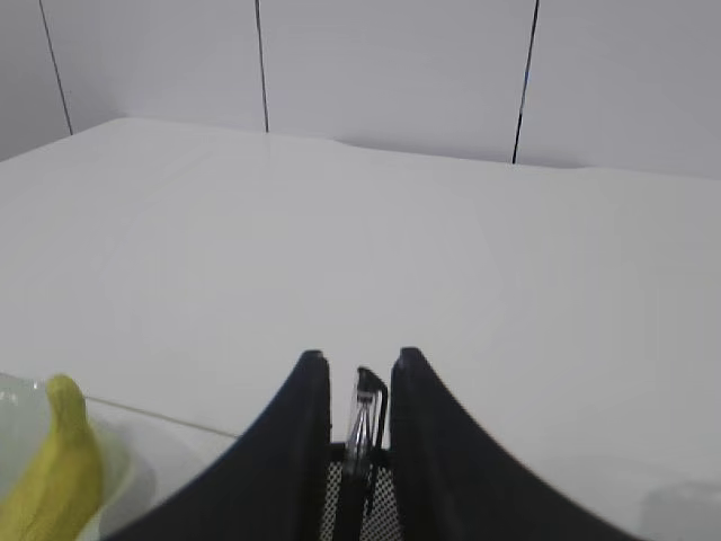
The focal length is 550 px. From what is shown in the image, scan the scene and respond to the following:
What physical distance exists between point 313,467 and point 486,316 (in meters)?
0.40

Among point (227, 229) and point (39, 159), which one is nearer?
point (227, 229)

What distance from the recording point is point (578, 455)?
33.9 cm

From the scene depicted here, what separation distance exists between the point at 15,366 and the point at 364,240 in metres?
0.33

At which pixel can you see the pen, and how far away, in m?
(362,423), 0.213 m

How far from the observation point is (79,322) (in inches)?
18.00

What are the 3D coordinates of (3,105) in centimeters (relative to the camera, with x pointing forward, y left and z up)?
(108.8, 70.1, 27.9)

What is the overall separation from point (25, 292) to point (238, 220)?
218mm

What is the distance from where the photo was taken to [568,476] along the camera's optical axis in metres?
0.33

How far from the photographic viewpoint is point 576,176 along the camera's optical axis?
0.75 metres

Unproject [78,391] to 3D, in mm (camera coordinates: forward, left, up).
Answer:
(248, 127, -64)

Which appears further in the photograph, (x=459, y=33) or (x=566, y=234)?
(x=459, y=33)

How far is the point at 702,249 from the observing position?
1.869ft

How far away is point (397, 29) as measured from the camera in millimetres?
766

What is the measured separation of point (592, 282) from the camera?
0.52m

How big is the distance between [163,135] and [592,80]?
0.65 meters

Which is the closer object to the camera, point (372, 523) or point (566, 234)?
point (372, 523)

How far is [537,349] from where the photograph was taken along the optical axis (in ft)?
1.41
